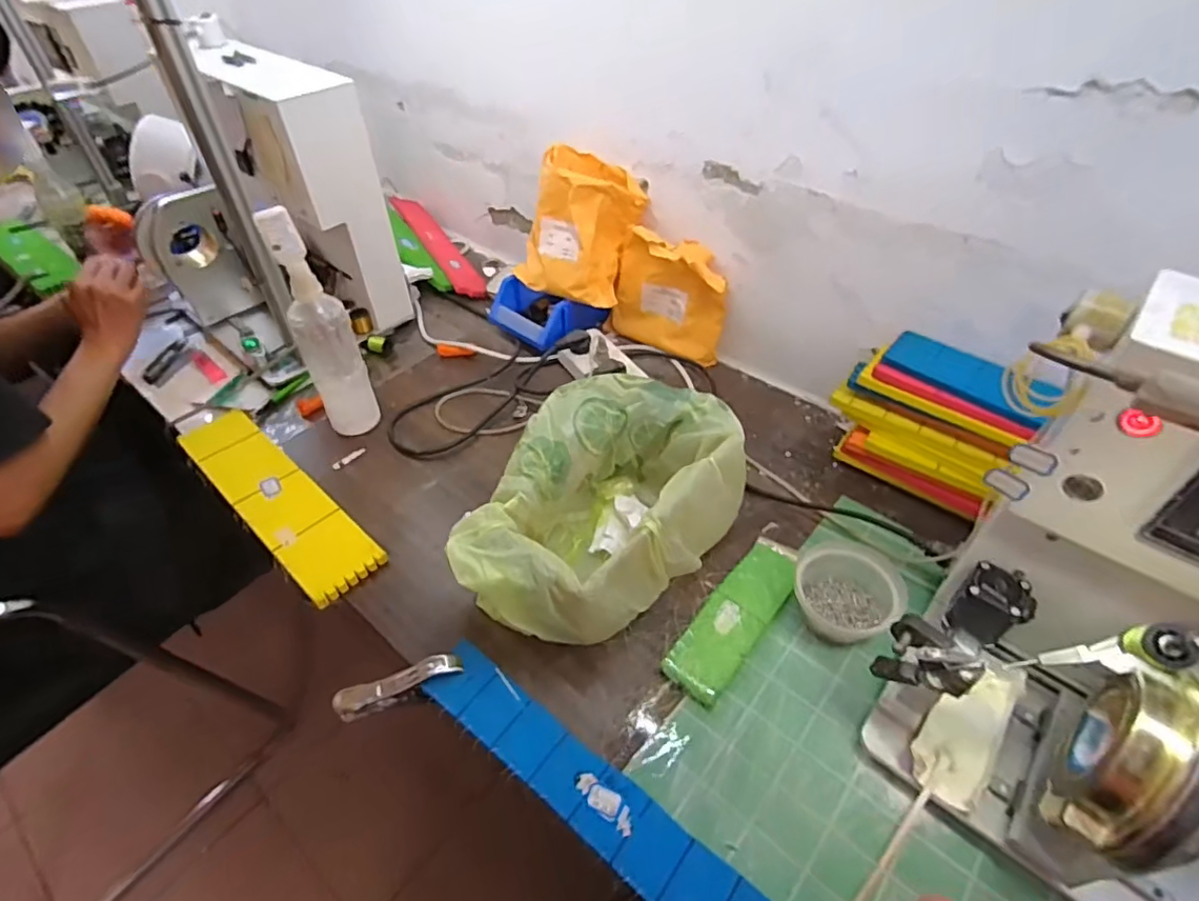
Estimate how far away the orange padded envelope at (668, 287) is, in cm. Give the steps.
Edges: (616, 279), (726, 312)
Physical size ≈ 15.9 cm
Size in pixels = √((726 - 616)² + (312 - 279)²) = 115 px
Focal length ≈ 590 px
Depth = focal length · physical size / size in pixels = 590 · 15.9 / 115 = 81.6 cm
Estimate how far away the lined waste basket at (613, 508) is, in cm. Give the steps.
Edges: (693, 389), (519, 633)
Physical size ≈ 30.3 cm
Size in pixels = √((693 - 519)² + (633 - 389)²) = 300 px
Depth = focal length · physical size / size in pixels = 590 · 30.3 / 300 = 59.6 cm
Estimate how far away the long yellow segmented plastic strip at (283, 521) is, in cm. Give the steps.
Edges: (214, 419), (356, 586)
Physical size ≈ 25.2 cm
Size in pixels = √((356 - 214)² + (586 - 419)²) = 219 px
Depth = focal length · physical size / size in pixels = 590 · 25.2 / 219 = 67.9 cm
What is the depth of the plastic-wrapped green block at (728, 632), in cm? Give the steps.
Edges: (787, 547), (682, 689)
Physical size ≈ 17.1 cm
Size in pixels = √((787 - 682)² + (689 - 547)²) = 177 px
Depth = focal length · physical size / size in pixels = 590 · 17.1 / 177 = 57.0 cm
